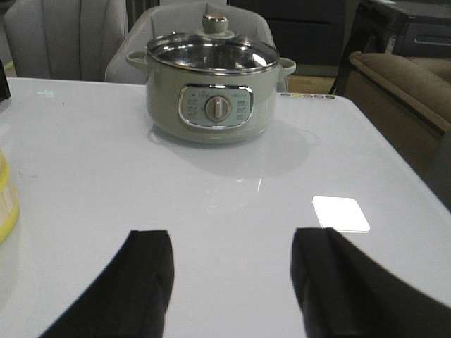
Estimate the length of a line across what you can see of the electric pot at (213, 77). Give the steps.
Actual size ≈ 25.2 cm
Edge pixels: (149, 112), (278, 53)
Size in pixels = √((278 - 149)² + (112 - 53)²) = 142 px
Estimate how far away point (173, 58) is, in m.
0.567
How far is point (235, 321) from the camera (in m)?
0.338
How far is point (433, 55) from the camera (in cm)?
168.8
